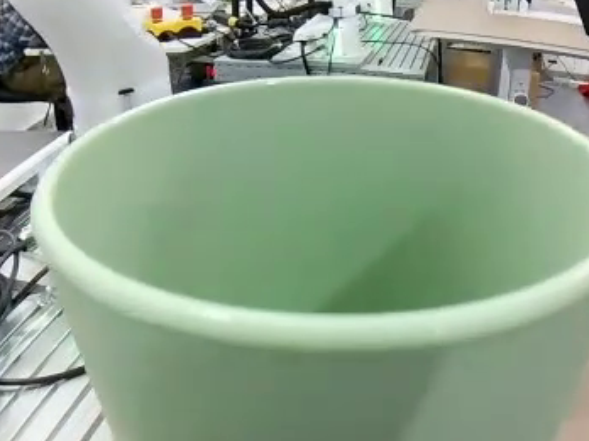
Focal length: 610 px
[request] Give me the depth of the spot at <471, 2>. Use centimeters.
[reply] Approximately 200.7 centimeters.
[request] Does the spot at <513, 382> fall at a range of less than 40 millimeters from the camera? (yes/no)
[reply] no
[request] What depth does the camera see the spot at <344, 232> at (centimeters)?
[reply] About 12.9 centimeters.
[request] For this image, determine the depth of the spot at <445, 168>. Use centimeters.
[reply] It's about 11.6 centimeters away.
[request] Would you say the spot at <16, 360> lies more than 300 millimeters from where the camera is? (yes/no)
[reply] yes
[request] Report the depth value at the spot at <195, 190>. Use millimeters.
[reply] Estimated at 117 millimeters.
